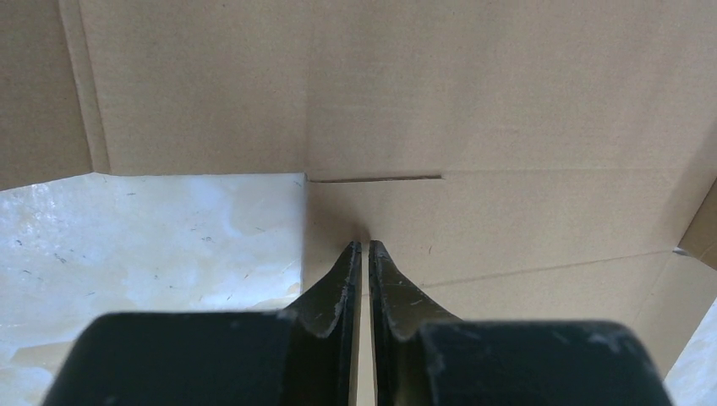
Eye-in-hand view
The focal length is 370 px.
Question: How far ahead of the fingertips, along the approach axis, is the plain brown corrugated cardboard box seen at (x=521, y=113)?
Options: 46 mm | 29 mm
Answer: 46 mm

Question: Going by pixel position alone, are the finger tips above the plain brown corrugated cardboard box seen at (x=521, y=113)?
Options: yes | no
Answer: no

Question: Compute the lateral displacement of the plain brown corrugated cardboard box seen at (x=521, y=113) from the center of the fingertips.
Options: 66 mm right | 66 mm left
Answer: 66 mm right

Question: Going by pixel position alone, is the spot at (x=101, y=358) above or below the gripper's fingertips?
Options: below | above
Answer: below

